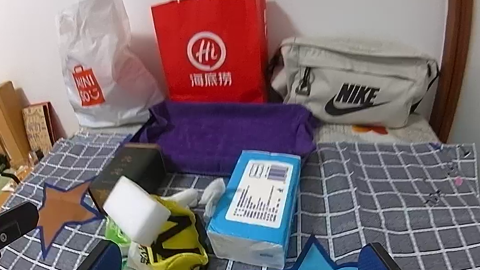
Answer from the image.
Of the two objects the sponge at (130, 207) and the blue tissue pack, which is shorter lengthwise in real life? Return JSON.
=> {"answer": "sponge"}
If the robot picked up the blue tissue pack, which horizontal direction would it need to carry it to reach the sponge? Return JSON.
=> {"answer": "left"}
